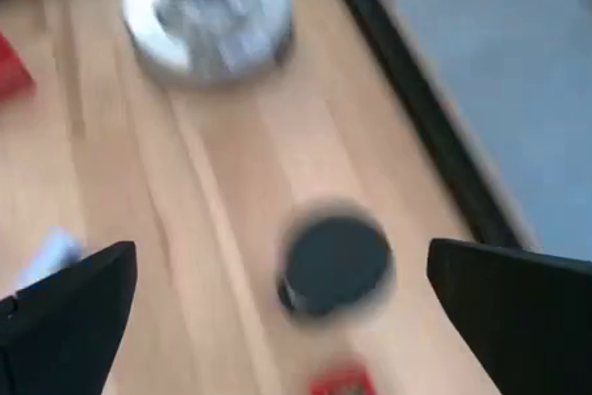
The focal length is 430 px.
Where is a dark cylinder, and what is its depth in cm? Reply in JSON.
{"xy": [335, 265], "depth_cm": 17.7}
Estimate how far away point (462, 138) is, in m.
0.29
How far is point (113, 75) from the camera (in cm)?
33.6
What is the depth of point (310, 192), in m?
0.29
